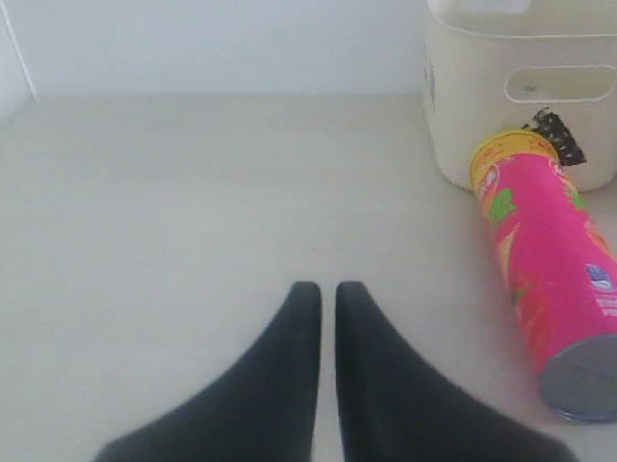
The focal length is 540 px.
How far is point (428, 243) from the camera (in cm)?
42.5
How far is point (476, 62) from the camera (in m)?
0.401
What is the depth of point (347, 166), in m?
0.530
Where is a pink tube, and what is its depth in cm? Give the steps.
Position in the image: (555, 274)
Endpoints: (514, 306), (609, 251)
Apparent size = √((609 - 514)² + (306 - 251)²) = 110 px
Real size ≈ 6.1 cm
Distance = focal length · real size / apparent size = 540 · 6.1 / 110 = 29.9 cm
